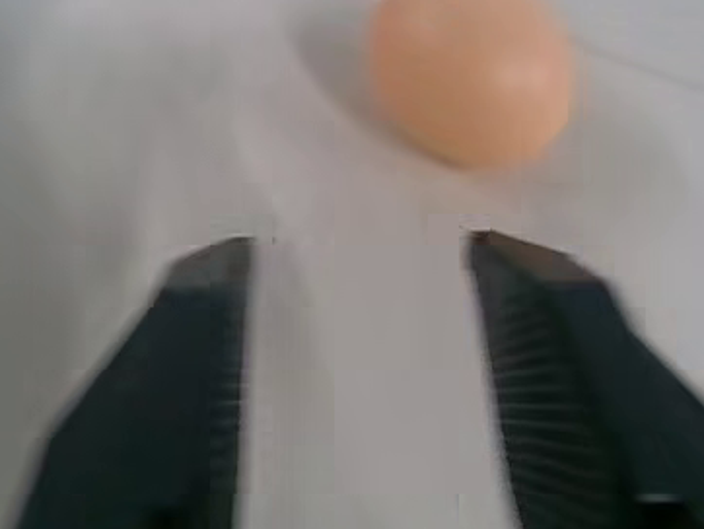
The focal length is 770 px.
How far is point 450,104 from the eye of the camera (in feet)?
0.52

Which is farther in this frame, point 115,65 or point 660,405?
point 115,65

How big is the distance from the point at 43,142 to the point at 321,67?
6.7 cm

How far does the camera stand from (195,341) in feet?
0.23

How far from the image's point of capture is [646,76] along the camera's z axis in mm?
204

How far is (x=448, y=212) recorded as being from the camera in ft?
0.54

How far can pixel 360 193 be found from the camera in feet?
0.53

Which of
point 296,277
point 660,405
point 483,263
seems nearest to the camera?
point 660,405

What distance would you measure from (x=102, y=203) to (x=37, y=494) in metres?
0.10

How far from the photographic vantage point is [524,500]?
0.08m

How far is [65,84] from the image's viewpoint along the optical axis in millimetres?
165

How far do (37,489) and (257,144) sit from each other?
0.11 metres

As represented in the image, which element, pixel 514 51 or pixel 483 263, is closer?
pixel 483 263

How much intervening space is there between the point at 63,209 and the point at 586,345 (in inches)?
4.34

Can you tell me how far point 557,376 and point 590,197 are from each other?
4.34 inches

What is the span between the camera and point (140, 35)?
17.8 centimetres

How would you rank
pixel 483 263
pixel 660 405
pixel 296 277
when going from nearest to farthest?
pixel 660 405 → pixel 483 263 → pixel 296 277

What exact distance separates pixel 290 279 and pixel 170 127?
0.04 metres

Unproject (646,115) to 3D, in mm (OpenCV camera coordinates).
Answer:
(75, -38, 194)

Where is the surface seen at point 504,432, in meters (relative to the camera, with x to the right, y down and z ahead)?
(0.017, 0.019, 0.087)

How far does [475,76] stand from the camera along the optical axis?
156 mm

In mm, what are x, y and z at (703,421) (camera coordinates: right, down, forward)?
(30, 13, 67)

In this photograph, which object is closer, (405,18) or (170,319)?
(170,319)
